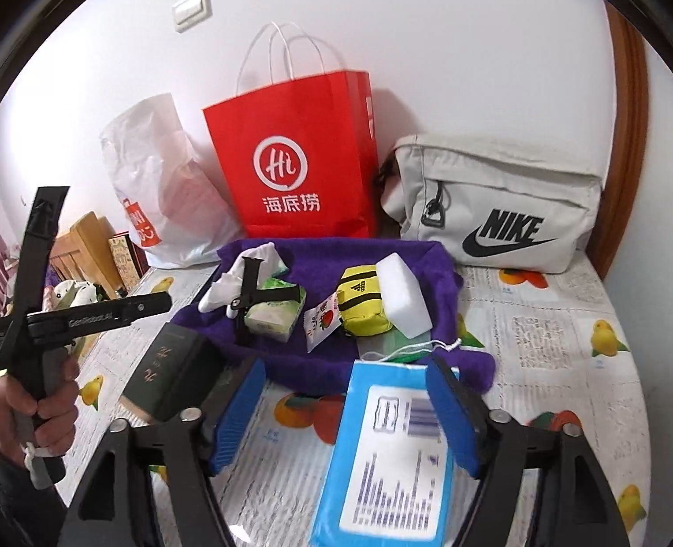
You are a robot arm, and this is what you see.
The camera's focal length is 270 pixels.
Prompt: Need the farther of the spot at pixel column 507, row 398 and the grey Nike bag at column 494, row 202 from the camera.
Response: The grey Nike bag at column 494, row 202 is more distant.

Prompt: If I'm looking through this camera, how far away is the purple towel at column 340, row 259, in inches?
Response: 16.2 in or so.

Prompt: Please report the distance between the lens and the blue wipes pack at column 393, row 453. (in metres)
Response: Depth: 0.154 m.

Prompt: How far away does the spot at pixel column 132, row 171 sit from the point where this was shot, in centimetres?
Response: Somewhere near 32.9 cm.

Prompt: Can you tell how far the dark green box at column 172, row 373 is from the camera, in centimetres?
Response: It's 22.6 cm away.

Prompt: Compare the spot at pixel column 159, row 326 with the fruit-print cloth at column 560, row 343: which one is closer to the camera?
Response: The closer one is the fruit-print cloth at column 560, row 343.

